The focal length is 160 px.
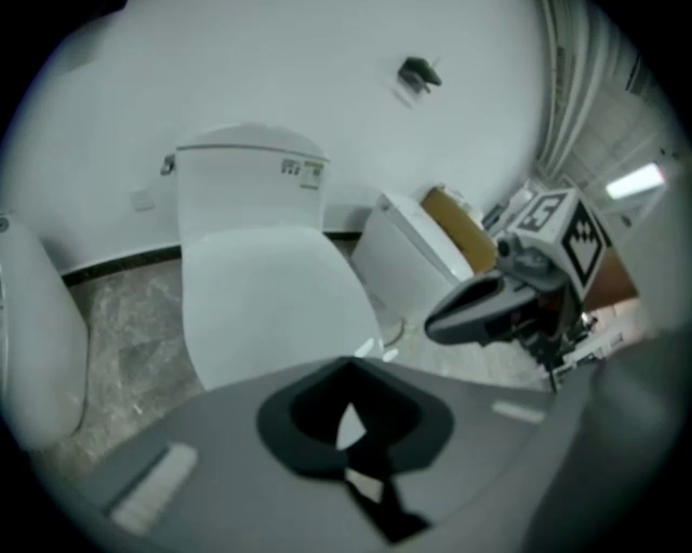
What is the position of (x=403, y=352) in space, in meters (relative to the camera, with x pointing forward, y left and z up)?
(0.912, -0.341, -0.454)

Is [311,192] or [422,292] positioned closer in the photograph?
[311,192]

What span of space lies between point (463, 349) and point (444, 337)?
1456 millimetres

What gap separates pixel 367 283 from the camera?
1079mm

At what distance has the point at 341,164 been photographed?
0.699 m

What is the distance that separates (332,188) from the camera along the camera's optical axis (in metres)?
0.797

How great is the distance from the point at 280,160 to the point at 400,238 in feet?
2.043

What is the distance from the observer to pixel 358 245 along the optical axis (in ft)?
3.364

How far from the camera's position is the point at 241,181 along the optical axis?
29.4 cm

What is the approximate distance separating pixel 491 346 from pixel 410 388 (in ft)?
7.103

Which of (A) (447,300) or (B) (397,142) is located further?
(B) (397,142)

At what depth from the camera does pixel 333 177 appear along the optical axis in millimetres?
743

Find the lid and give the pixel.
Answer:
[265, 309]

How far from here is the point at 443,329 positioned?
0.137 meters

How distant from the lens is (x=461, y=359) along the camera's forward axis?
1.080 meters

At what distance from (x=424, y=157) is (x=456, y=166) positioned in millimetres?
488

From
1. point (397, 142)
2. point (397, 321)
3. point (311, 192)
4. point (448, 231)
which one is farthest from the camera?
point (448, 231)

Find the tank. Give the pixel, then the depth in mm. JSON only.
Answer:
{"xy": [248, 179], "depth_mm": 300}

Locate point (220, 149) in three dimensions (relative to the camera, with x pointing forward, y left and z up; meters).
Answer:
(0.221, 0.251, 0.254)
